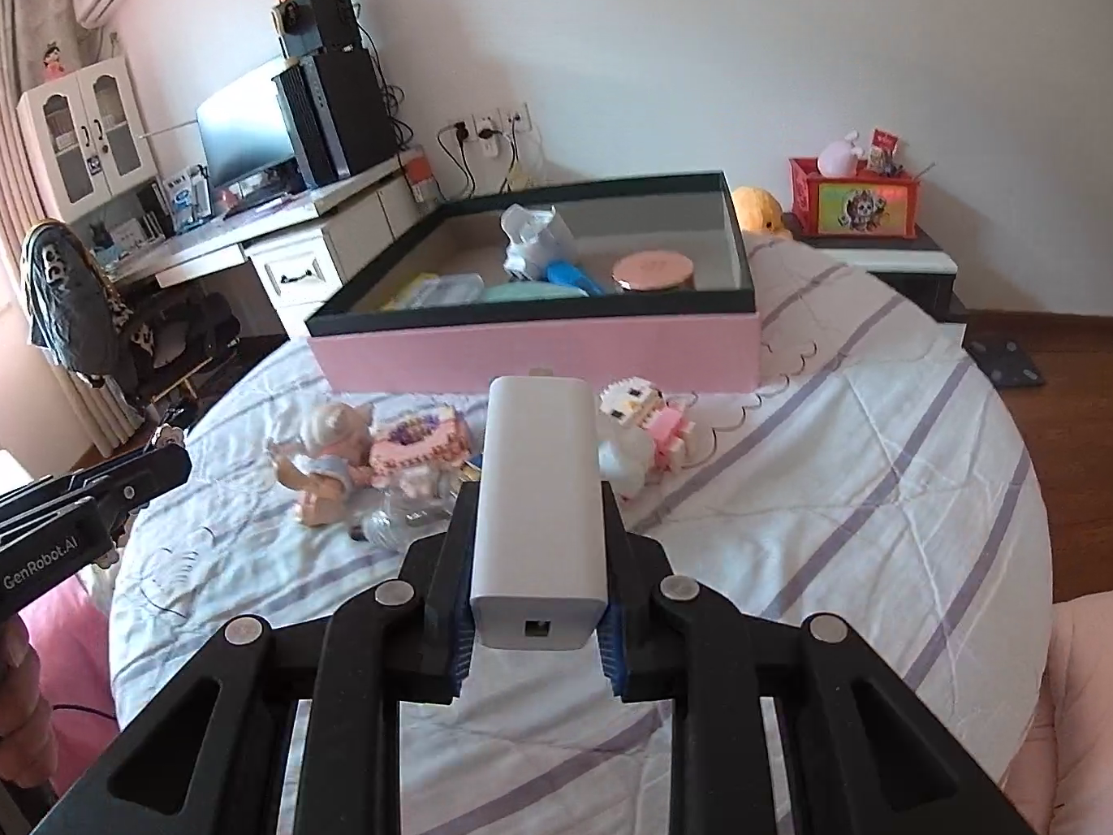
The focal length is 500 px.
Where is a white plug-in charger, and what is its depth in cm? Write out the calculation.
Location: (537, 492)
Endpoints: (477, 513), (602, 513)
Size in the image = 602 - 477 = 125 px
Actual size ~ 2.2 cm
Depth = focal length * actual size / size in the image = 500 * 2.2 / 125 = 8.8 cm
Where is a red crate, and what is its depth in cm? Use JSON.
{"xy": [854, 200], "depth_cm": 97.9}
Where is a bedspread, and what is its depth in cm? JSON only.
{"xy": [826, 508], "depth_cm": 17.1}
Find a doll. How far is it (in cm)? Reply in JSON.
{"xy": [330, 460], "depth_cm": 23.8}
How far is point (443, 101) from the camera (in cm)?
132.4
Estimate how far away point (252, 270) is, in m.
1.944
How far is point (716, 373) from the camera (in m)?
0.243
